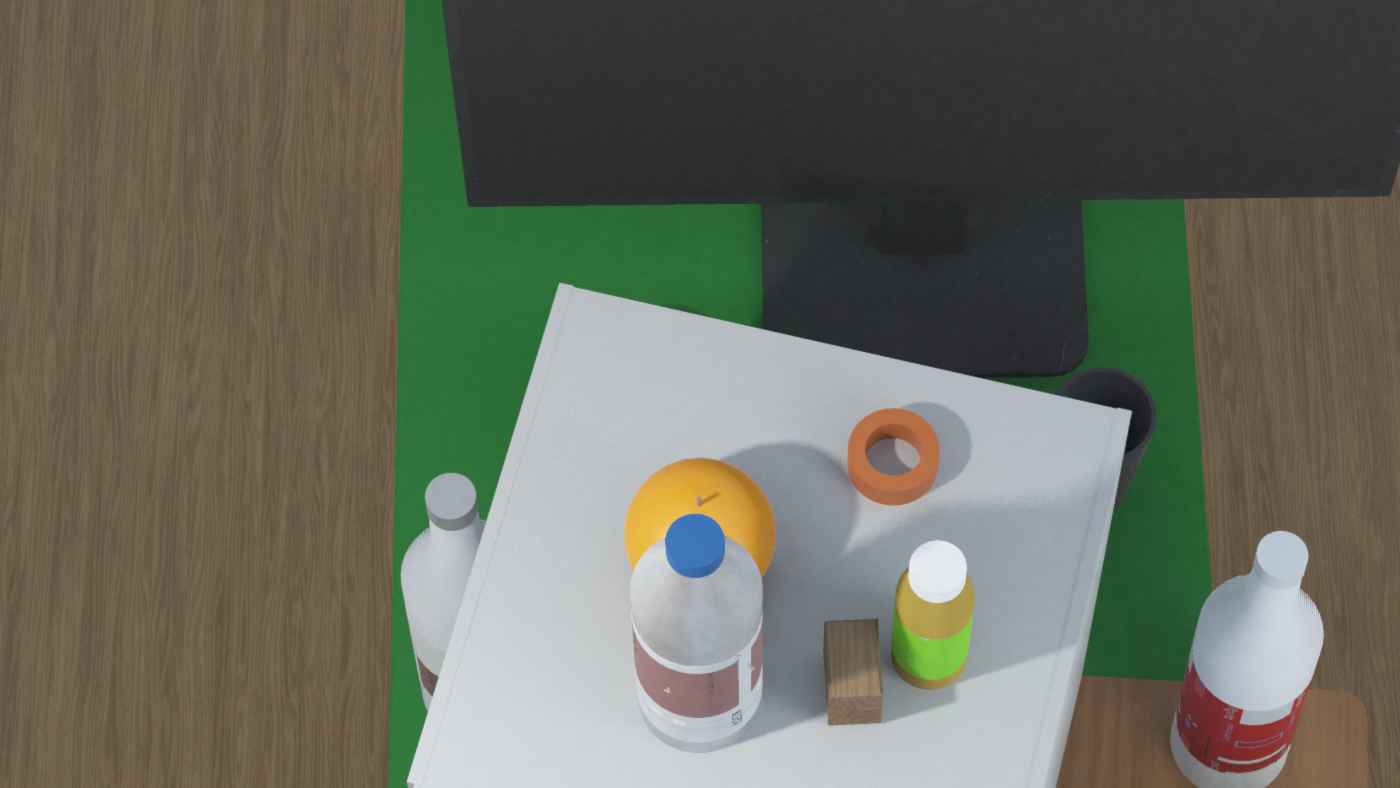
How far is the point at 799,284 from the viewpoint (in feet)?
9.293

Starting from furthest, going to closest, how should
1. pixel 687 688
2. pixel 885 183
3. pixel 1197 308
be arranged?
1. pixel 1197 308
2. pixel 885 183
3. pixel 687 688

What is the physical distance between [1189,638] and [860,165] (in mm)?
377

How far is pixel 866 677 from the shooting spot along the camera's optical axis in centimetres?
223.3

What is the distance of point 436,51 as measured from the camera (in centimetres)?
292.7

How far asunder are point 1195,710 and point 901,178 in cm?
40.4

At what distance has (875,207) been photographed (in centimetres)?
285.8

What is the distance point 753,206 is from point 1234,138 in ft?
1.192

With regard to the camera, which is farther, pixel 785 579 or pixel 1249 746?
pixel 1249 746

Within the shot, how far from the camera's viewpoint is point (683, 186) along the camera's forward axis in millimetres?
2732

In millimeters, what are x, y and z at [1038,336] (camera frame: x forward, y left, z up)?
(2813, -229, 39)

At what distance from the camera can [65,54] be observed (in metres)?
3.966

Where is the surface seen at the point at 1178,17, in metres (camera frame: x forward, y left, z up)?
(2.544, -0.292, 0.230)

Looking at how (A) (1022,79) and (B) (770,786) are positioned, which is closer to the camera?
(B) (770,786)

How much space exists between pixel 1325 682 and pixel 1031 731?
1456 mm

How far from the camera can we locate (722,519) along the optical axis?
2241 mm

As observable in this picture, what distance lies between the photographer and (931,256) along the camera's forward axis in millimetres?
2841

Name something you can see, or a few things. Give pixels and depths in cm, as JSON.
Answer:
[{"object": "bottle", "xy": [1248, 672], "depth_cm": 250.2}]
